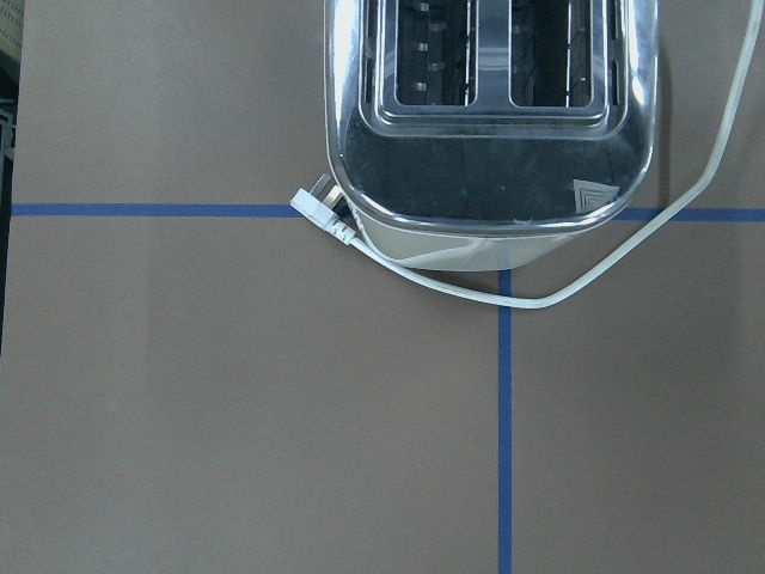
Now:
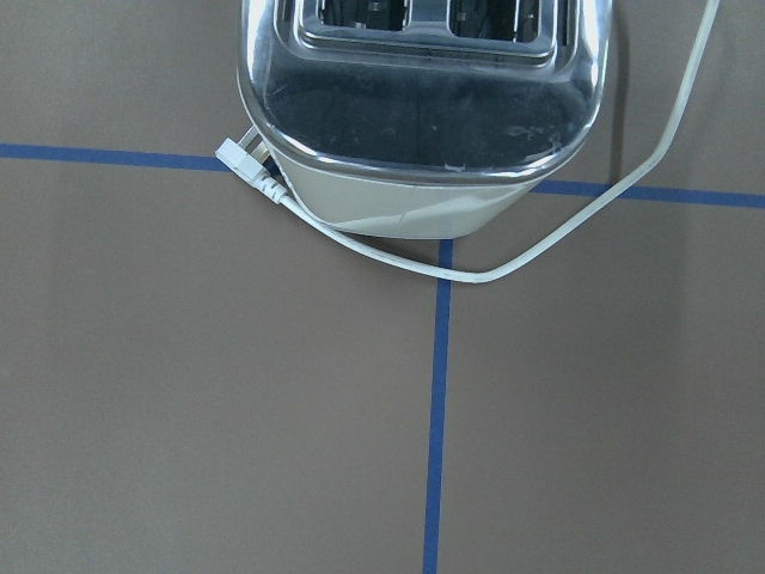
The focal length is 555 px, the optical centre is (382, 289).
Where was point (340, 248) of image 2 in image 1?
[405, 282]
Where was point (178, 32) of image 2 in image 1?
[250, 94]
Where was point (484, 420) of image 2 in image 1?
[550, 438]
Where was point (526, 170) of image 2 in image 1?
[586, 219]
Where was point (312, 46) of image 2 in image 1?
[391, 123]
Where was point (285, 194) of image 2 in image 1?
[354, 236]
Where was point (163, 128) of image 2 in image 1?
[241, 181]
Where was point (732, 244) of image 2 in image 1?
out of view
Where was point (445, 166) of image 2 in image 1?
[513, 221]
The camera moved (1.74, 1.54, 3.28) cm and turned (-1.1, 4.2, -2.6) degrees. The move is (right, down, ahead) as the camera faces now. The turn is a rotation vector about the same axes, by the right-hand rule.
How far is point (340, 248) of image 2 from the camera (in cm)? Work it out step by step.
Same point in image 1: (405, 282)
Lens distortion: small
Corrected for the turn = (405, 282) rotated by (1.1, -4.2, 2.6) degrees = (365, 271)
Parallax in x = 365 − 340 = 25 px
Pixels from centre = 365 − 382 = -17 px
Depth = (focal length × move right − pixels from centre × move ahead) ÷ parallax = (555 × 1.74 − (-17) × 3.28) ÷ 25 = (965.7 − (-55.76)) ÷ 25 = 1021.46 ÷ 25 = 40.9 cm
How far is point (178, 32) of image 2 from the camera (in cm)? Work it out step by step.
Same point in image 1: (250, 94)
Lens distortion: small
Corrected for the turn = (250, 94) rotated by (1.1, -4.2, 2.6) degrees = (215, 71)
Parallax in y = 71 − 32 = 39 px
Pixels from centre = 71 − 289 = -218 px
Depth = (focal length × move down − pixels from centre × move ahead) ÷ parallax = (555 × 1.54 − (-218) × 3.28) ÷ 39 = (854.7 − (-715.04)) ÷ 39 = 1569.74 ÷ 39 = 40.2 cm
